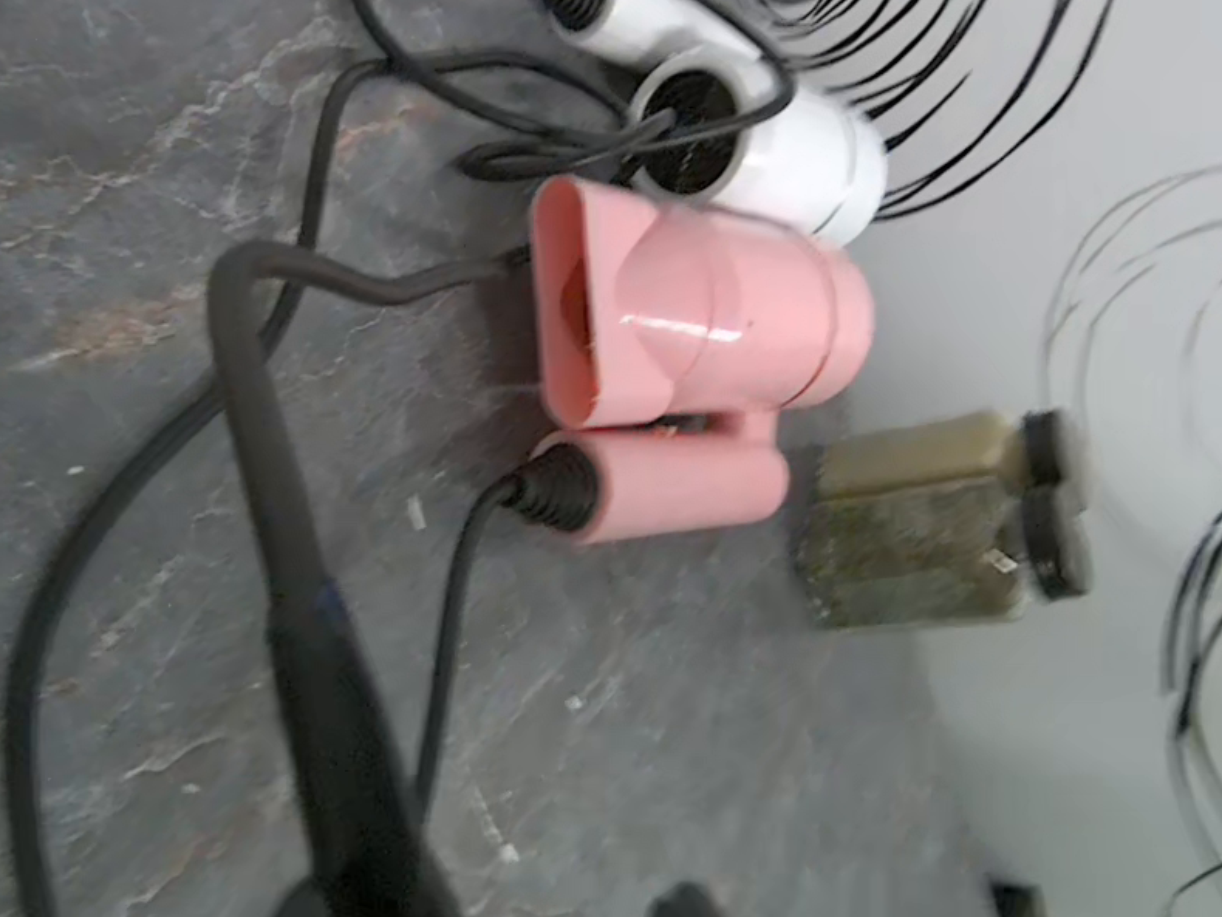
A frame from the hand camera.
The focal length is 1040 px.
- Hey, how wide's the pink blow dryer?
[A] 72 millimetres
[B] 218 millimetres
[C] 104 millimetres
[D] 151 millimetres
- C
